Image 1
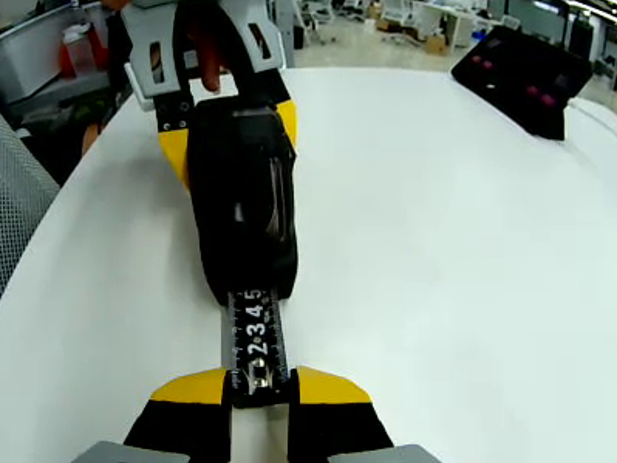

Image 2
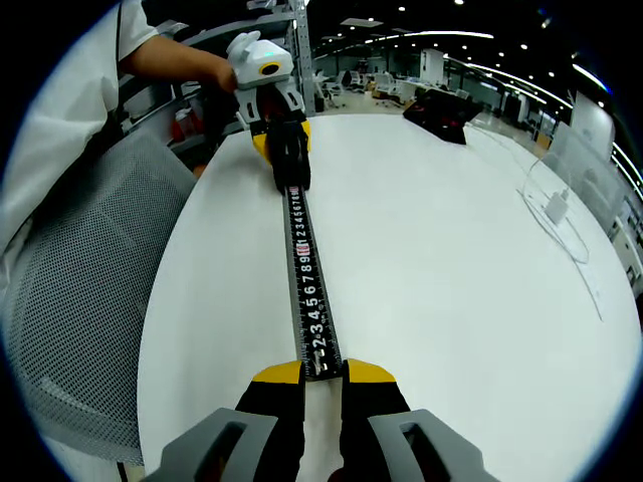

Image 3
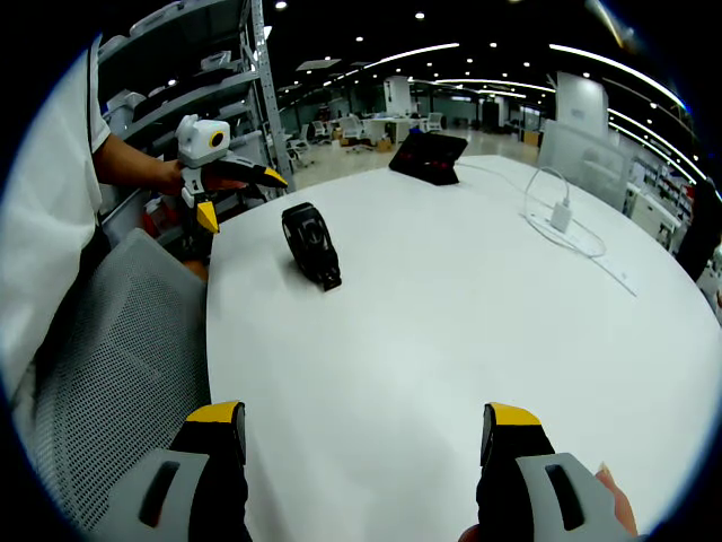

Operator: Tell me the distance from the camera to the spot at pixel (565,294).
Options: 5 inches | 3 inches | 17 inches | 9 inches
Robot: 9 inches
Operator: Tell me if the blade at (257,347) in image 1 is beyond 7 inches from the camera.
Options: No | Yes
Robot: No
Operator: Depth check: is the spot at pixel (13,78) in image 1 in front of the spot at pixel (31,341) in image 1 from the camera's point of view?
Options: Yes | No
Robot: No
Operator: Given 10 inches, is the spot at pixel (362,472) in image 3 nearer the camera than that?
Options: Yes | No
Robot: Yes
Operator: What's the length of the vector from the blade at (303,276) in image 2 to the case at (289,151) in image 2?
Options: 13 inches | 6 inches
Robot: 6 inches
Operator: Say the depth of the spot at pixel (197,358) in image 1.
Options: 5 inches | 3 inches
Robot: 5 inches
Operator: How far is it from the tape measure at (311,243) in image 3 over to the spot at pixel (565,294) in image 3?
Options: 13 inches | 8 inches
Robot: 13 inches
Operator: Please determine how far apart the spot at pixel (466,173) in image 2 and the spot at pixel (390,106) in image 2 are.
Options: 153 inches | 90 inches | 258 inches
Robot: 153 inches
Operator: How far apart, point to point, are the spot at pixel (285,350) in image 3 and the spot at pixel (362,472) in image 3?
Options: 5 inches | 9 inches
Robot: 5 inches
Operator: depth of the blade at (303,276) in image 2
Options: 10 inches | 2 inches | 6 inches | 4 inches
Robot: 6 inches
